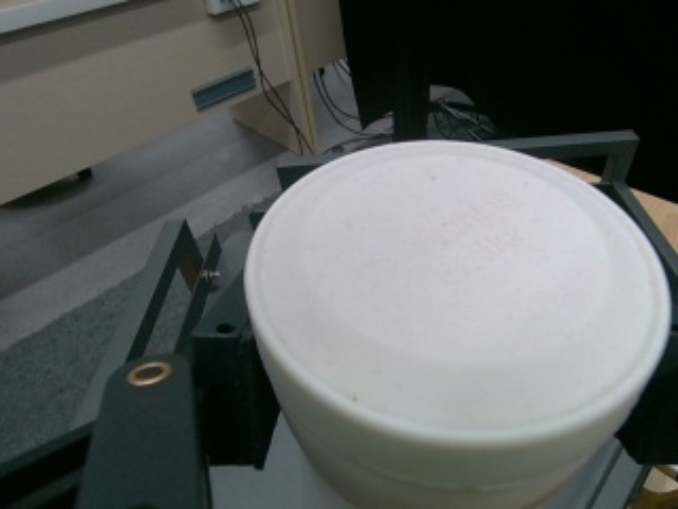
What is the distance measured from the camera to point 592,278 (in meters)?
0.063

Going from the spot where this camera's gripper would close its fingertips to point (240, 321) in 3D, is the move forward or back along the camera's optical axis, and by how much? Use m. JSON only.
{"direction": "back", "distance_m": 0.034}

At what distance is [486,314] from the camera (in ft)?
0.192

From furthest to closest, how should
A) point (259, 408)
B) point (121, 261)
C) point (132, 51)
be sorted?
point (121, 261) > point (132, 51) > point (259, 408)

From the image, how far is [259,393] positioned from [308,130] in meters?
1.745

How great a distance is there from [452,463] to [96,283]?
1.611 m

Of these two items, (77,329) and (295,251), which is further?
(77,329)

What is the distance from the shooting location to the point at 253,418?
0.249 ft

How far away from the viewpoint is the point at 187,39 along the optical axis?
4.473ft

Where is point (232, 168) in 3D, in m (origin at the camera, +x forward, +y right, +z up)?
(1.883, -0.423, 0.343)

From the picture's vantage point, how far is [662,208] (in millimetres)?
454

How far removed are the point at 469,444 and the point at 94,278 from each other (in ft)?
5.370

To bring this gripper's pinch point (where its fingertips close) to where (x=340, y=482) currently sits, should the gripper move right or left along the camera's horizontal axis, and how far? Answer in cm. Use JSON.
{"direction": "left", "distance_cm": 1.9}

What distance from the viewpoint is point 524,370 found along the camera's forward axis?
53mm

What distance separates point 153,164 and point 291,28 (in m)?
0.866

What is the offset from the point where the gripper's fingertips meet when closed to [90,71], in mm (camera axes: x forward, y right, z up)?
(1132, -661, 483)

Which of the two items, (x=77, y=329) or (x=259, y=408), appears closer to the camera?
(x=259, y=408)

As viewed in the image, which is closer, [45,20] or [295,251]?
[295,251]

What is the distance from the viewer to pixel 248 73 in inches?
60.59

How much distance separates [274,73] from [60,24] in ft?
2.038

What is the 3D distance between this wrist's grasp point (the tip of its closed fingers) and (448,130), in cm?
169.3

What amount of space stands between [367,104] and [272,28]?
0.403 metres

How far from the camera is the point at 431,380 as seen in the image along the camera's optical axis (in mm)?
53

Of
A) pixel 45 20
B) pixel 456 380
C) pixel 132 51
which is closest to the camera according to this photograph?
pixel 456 380

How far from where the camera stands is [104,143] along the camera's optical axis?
1356 millimetres

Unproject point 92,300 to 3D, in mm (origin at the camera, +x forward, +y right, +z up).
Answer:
(1431, -731, -136)

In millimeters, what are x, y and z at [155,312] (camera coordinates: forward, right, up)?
(237, -90, -29)
